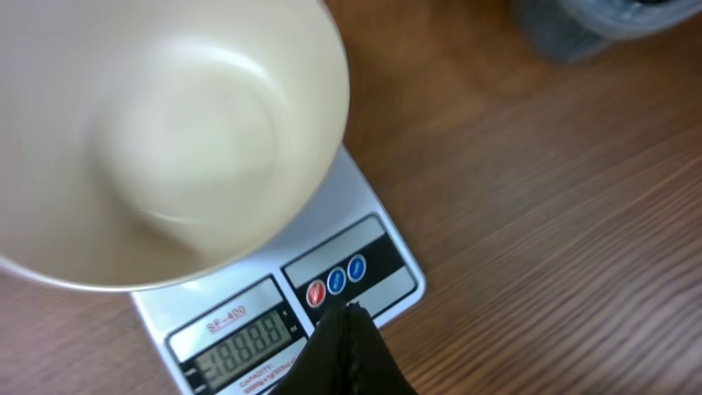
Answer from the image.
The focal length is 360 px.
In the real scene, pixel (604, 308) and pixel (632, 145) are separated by 5 inches, point to point.
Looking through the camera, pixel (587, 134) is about 11 inches away.
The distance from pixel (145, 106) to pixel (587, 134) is 13 inches.
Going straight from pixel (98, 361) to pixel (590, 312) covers 13 inches.
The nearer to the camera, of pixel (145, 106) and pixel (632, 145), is pixel (145, 106).
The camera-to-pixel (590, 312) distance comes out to 10 inches.
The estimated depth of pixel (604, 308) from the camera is 10 inches.
